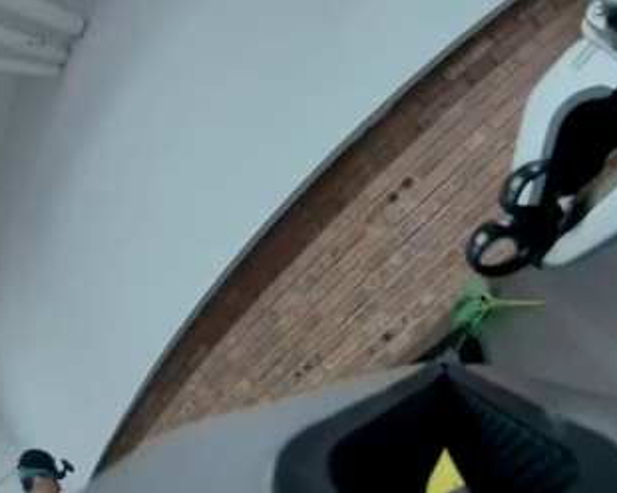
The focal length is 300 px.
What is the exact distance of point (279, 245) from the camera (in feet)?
3.924

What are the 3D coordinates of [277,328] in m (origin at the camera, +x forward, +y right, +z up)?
(1.278, -0.133, -0.335)

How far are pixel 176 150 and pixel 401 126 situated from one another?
0.823 meters

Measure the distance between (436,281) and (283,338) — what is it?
26.28 inches

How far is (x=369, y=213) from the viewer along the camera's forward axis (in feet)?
3.466

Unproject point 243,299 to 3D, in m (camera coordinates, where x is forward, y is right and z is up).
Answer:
(1.301, -0.268, -0.214)

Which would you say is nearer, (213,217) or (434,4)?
(434,4)

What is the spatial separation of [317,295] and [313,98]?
708mm

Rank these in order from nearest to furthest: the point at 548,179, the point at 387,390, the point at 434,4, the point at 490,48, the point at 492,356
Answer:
the point at 387,390 → the point at 548,179 → the point at 492,356 → the point at 434,4 → the point at 490,48

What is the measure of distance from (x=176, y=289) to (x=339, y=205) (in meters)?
0.720

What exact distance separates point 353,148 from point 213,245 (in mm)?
605

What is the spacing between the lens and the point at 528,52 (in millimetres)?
740

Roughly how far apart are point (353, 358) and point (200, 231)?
29.58 inches

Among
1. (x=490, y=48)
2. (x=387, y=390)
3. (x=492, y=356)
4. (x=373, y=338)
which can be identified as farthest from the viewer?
(x=373, y=338)

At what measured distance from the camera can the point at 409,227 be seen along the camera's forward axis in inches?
40.07

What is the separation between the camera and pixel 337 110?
0.896 metres

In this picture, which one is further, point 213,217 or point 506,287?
point 213,217

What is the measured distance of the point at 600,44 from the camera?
7.5cm

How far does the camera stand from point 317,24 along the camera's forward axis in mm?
865

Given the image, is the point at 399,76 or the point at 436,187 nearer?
the point at 399,76

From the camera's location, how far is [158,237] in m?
1.224

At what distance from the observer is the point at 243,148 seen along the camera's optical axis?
102.7 centimetres

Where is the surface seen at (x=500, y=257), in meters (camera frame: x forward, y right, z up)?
(0.922, 0.673, -0.052)
